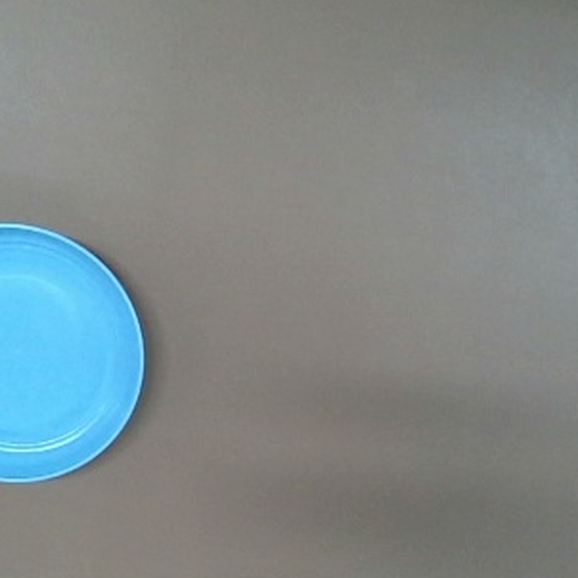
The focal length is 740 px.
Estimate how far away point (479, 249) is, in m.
0.57
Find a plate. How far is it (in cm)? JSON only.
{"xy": [12, 353], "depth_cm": 56.5}
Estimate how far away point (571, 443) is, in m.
0.59
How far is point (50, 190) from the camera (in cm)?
55.3
